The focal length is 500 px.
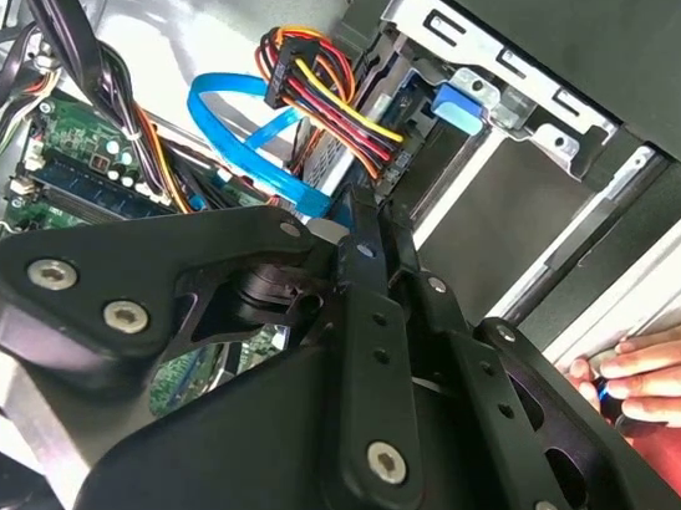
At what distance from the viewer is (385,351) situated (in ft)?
0.284

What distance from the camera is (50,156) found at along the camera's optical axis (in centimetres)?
30.3

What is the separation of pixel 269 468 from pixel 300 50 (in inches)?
5.29

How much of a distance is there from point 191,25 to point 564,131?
0.227 metres

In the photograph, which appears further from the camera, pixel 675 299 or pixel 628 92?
pixel 675 299

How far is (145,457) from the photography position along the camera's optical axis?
0.195ft

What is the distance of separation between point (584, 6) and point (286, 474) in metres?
0.138

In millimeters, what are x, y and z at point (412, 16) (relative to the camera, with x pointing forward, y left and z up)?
(135, -20, 66)

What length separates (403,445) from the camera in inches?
2.75

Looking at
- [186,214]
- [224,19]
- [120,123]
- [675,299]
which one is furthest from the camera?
[675,299]

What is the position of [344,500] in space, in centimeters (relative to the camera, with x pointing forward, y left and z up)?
(6.2, 0.0, -3.1)

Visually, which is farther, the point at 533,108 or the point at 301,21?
the point at 301,21

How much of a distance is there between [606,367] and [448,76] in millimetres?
361

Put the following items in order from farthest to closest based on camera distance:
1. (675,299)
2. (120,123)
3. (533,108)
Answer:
(675,299)
(120,123)
(533,108)

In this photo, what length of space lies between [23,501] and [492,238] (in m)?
0.338

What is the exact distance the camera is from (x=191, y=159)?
0.274 meters

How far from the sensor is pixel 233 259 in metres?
0.097

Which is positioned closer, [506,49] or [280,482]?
[280,482]

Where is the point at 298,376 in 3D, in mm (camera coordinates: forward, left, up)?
(83, 7, -20)

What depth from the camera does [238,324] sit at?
0.374 ft

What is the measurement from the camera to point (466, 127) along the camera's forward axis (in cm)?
16.0

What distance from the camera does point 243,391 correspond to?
0.075 metres

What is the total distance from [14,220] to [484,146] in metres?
0.313
